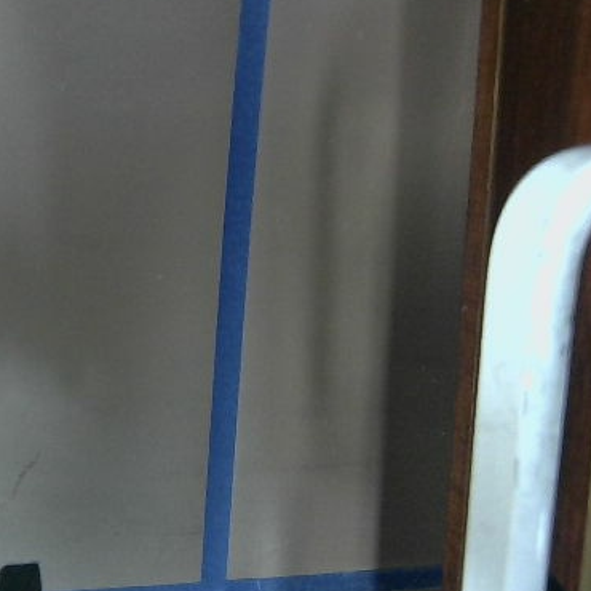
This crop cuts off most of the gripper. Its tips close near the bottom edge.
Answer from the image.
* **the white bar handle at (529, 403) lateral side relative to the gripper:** Right
